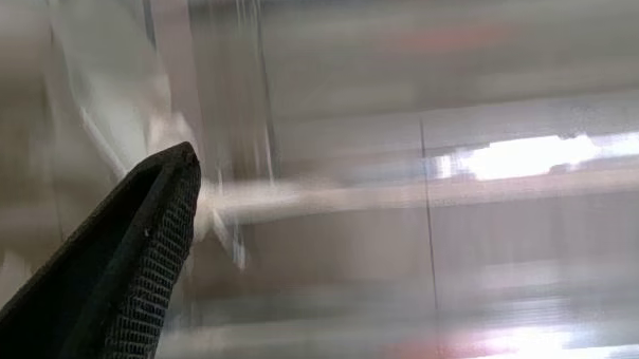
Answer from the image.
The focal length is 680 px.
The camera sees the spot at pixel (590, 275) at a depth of 1046 mm.
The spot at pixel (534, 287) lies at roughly 1066 mm from the camera.
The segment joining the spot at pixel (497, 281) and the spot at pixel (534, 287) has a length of 60 mm.
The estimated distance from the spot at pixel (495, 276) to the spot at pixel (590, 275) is 151 mm.
